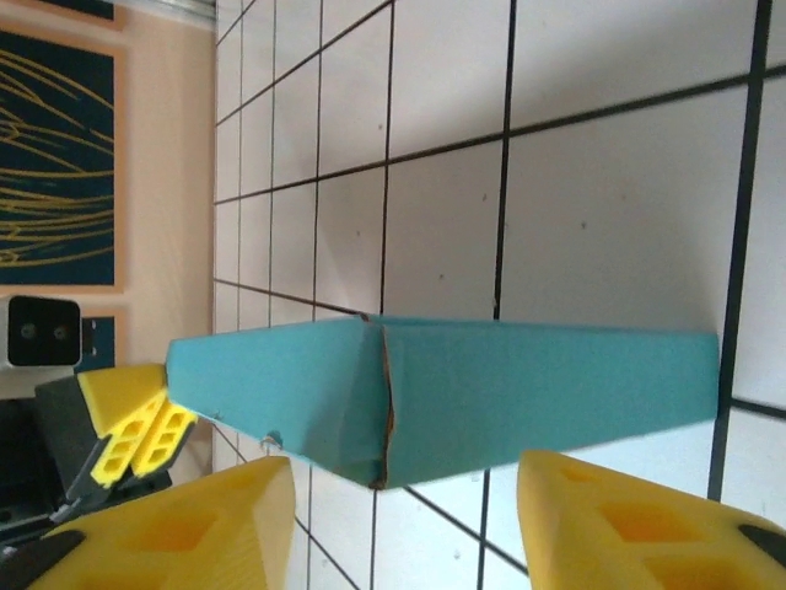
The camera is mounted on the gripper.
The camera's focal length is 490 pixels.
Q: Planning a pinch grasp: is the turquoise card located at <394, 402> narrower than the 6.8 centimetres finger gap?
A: Yes
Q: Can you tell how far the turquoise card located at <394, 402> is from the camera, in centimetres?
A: 8.6 centimetres
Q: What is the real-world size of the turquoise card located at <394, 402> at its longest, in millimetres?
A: 211 millimetres
